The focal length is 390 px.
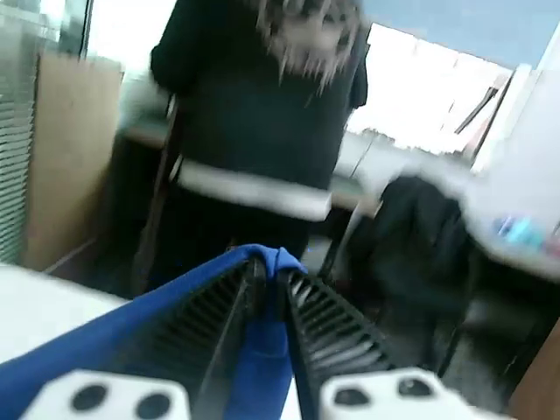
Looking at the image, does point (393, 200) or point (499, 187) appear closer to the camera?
point (393, 200)

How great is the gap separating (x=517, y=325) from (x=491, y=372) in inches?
11.15

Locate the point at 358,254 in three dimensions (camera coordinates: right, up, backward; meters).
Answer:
(0.330, -0.210, -1.888)

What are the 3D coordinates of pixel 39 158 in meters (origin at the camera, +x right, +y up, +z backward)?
(-0.783, 0.162, -1.241)

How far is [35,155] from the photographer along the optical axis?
121.9cm

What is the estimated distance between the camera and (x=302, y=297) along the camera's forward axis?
10.9 centimetres

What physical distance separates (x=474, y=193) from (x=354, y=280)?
934 mm

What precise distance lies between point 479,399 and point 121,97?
2.094 m

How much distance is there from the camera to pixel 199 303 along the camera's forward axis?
105 mm

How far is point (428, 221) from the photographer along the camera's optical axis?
1.737 metres

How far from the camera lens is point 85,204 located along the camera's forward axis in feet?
4.942

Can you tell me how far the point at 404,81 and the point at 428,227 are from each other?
856mm

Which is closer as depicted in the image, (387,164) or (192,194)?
(192,194)

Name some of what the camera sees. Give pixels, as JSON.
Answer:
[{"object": "blue shirt", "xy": [263, 351]}]

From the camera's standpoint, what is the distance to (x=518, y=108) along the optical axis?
2.128 meters

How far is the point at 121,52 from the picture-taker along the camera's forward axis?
64.17 inches

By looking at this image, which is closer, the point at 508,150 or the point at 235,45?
the point at 235,45

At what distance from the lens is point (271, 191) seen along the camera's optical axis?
36.48 inches
